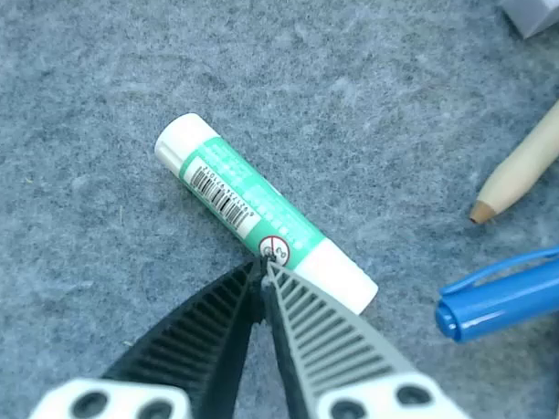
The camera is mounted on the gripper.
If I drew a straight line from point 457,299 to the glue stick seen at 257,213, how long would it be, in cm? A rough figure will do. It's about 7 cm.
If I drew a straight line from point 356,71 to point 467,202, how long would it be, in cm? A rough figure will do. It's about 6 cm.
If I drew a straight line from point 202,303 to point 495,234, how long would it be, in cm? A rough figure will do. It's about 11 cm.
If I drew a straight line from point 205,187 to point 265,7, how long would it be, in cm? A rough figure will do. It's about 8 cm.
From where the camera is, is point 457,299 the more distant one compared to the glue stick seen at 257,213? no
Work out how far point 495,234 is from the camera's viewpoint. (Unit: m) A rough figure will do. 0.15 m, roughly.
